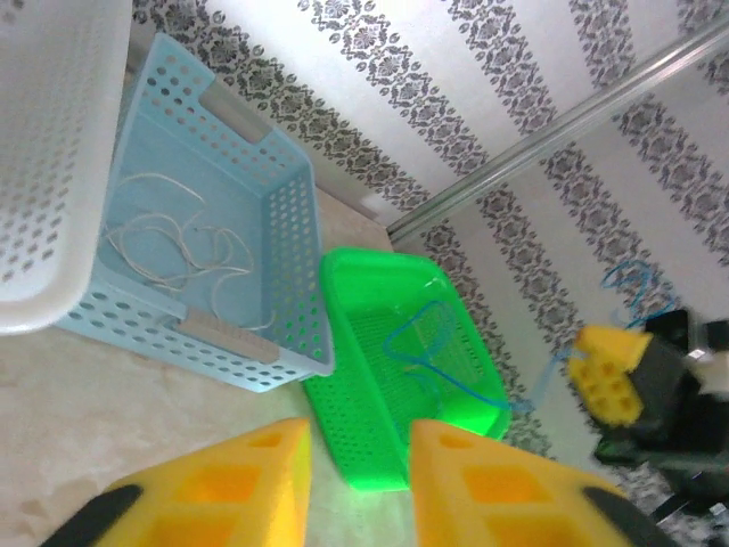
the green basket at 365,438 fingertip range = 33.0 cm.
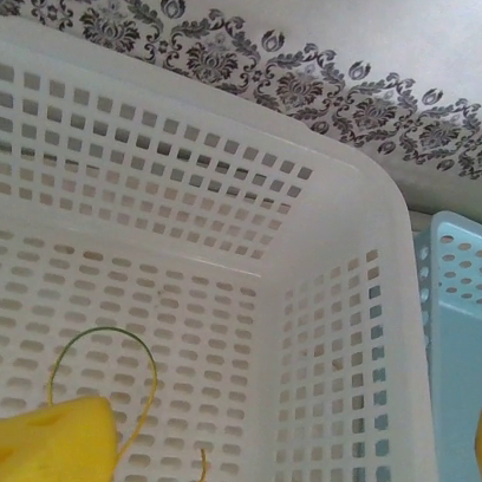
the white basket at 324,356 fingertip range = 15.1 cm.
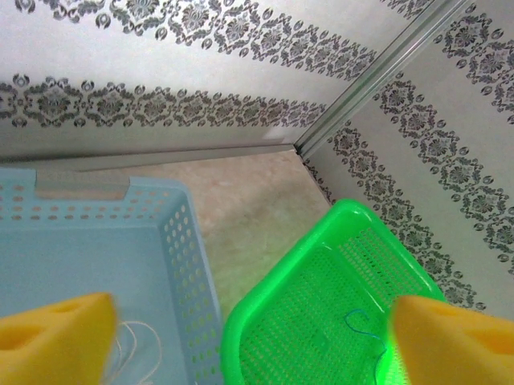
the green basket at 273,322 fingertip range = 35.0 cm.
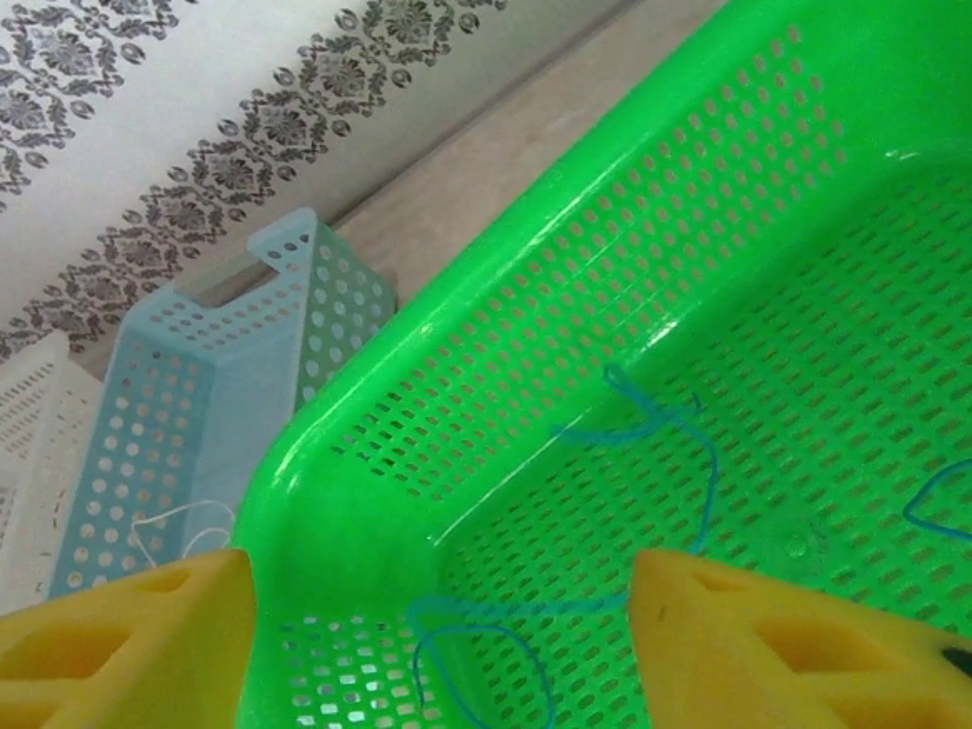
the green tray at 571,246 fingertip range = 18.5 cm.
